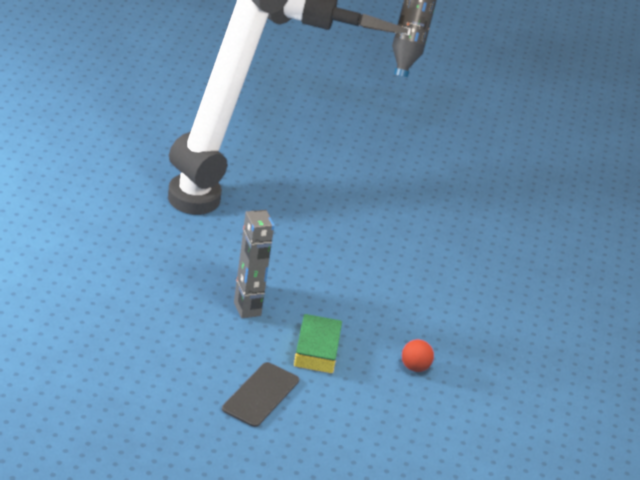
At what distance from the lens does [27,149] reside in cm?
306.7

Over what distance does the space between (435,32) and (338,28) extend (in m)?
0.24

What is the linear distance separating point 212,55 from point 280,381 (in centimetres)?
109.2

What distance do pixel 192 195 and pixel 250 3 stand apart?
404 mm

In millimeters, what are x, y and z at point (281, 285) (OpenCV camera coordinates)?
(-71, 84, 2829)

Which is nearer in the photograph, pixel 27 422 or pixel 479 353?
pixel 27 422

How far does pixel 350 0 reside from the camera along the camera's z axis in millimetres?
3760

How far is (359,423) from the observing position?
8.405ft

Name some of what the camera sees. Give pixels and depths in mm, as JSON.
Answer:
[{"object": "sponge", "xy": [318, 343], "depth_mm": 2657}, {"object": "ball", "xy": [417, 355], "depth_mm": 2649}]

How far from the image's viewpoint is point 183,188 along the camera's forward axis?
9.721 feet

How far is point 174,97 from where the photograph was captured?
3.30m

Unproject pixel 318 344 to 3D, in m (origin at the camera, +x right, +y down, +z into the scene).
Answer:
(-0.003, 0.182, 2.655)

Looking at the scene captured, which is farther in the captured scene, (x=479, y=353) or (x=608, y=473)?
(x=479, y=353)

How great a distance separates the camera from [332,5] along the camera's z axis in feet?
10.30

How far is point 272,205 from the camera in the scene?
3027 mm

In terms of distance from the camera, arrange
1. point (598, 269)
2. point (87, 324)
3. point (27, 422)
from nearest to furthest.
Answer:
point (27, 422) → point (87, 324) → point (598, 269)

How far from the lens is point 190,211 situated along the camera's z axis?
2.96 m

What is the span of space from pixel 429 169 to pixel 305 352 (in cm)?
71.4
